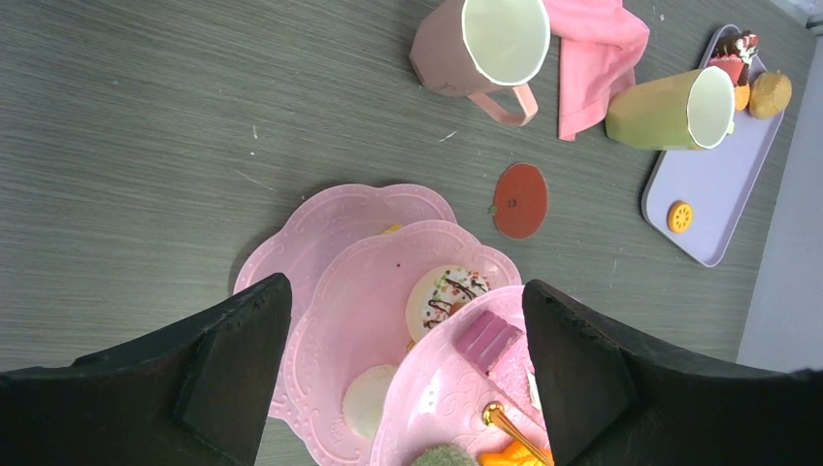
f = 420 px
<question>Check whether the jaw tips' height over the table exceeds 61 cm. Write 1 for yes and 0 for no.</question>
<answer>0</answer>
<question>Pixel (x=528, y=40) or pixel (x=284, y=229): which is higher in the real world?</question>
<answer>pixel (x=528, y=40)</answer>
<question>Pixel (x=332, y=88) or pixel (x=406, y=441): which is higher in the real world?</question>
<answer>pixel (x=406, y=441)</answer>
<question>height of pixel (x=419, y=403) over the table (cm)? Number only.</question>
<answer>21.2</answer>
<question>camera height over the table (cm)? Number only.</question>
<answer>38.2</answer>
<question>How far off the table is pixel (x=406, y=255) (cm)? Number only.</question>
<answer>10.7</answer>
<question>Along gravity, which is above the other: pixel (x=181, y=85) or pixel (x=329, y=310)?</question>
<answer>pixel (x=329, y=310)</answer>
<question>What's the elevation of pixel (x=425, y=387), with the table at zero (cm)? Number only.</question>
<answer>21.2</answer>
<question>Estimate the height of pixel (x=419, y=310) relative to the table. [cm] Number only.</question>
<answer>12.6</answer>
